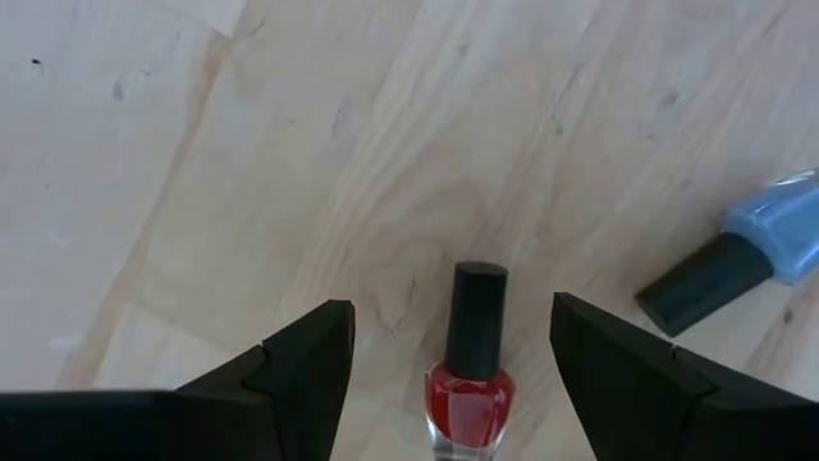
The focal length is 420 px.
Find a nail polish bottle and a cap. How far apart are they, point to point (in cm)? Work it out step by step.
Nail polish bottle: pixel (470, 388), depth ≈ 12.0 cm
Cap: pixel (730, 266), depth ≈ 11.3 cm
Difference across the image ≈ 7.9 cm
Depth difference = 12.0 − 11.3 = 0.7 cm
Distance = √(difference across the image² + depth difference²) = √(7.9² + 0.7²) = 7.9 cm
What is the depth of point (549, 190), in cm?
12.6
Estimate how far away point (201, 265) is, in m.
0.135
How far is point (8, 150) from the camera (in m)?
0.132
